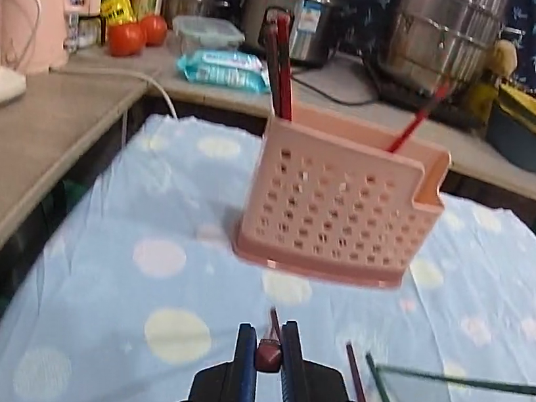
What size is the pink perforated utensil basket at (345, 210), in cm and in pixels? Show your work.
True span ~ 15.9 cm
Edges: (322, 278), (368, 123)
Span in pixels = sqrt((368 - 322)**2 + (278 - 123)**2) = 162 px
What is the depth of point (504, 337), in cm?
39.1
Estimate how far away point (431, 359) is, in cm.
34.8
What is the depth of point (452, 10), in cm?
71.6
